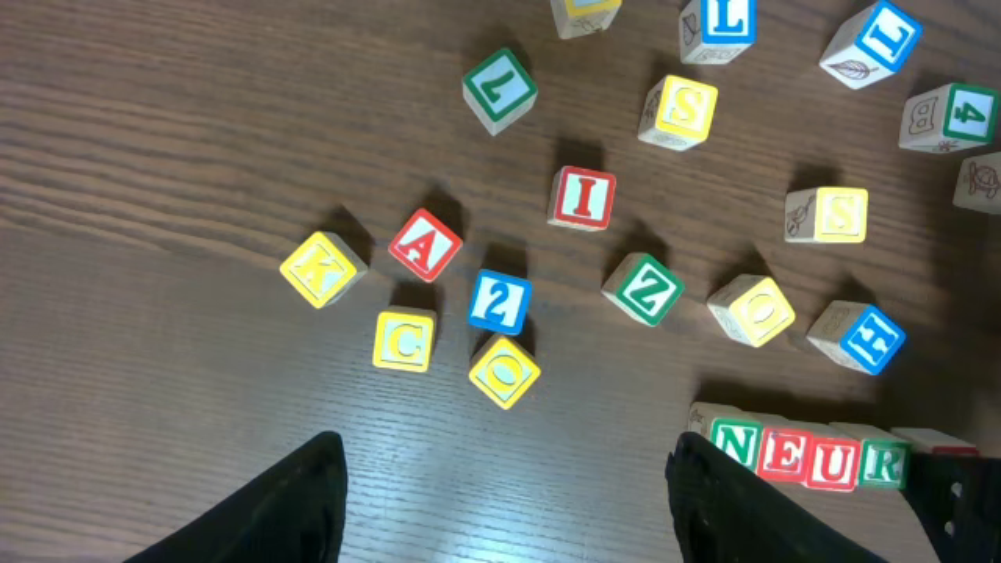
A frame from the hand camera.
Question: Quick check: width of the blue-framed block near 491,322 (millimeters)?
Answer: About 29 millimetres, judging by the image.

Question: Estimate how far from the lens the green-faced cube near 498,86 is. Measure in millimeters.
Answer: Estimated at 267 millimetres.

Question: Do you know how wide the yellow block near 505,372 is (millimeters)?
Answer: Around 32 millimetres across.

